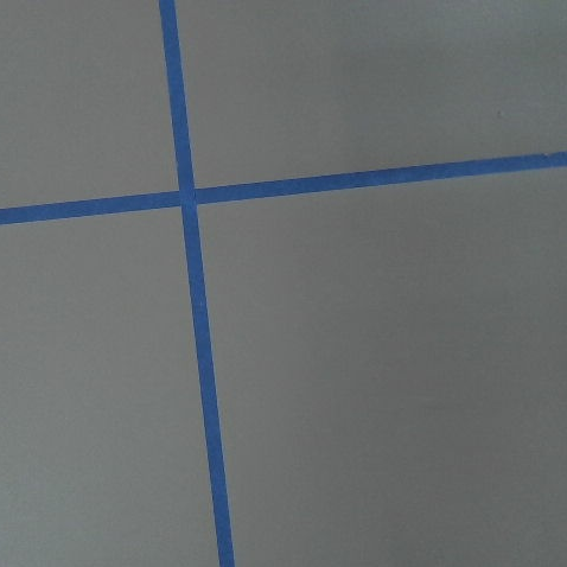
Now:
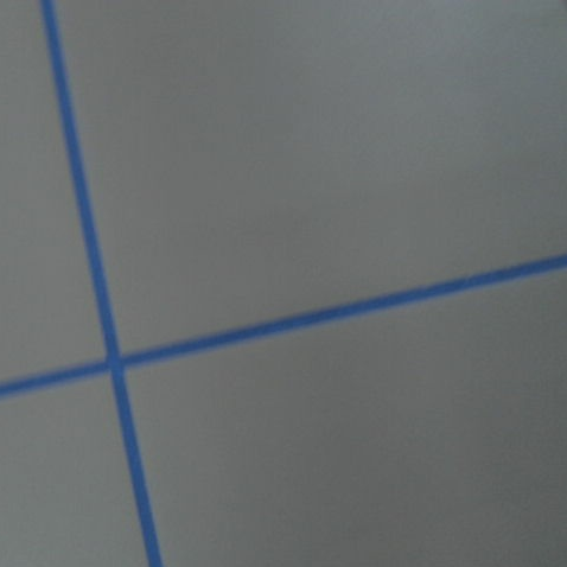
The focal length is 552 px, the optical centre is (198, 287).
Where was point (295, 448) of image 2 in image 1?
[334, 387]
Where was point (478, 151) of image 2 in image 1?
[551, 79]
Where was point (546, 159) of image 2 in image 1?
out of view
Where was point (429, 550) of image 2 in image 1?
[467, 501]
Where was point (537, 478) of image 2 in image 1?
out of view
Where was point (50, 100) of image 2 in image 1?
out of view
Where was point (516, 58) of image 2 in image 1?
out of view
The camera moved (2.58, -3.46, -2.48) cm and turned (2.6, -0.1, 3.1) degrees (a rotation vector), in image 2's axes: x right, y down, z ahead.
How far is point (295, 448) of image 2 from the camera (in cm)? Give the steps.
In image 1: (334, 387)
Lens distortion: small
Without the rotation = (334, 387) rotated by (-2.6, 0.1, -3.1) degrees = (342, 406)
Disparity in x = 342 - 295 = 47 px
Pixels from centre = 342 - 198 = 144 px
Depth = (focal length * move right - pixels from centre * move ahead) / disparity = (552 * 2.58 - 144 * (-2.48)) / 47 = (1424.16 - (-357.12)) / 47 = 1781.28 / 47 = 37.9 cm
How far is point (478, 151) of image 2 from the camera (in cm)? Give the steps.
In image 1: (551, 79)
Lens distortion: small
Without the rotation = (551, 79) rotated by (-2.6, 0.1, -3.1) degrees = (536, 89)
Disparity in y = 89 - 151 = -62 px
Pixels from centre = 89 - 287 = -198 px
Depth = (focal length * move down - pixels from centre * move ahead) / disparity = (552 * (-3.46) - (-198) * (-2.48)) / (-62) = (-1909.92 - 491.04) / (-62) = -2400.96 / (-62) = 38.7 cm
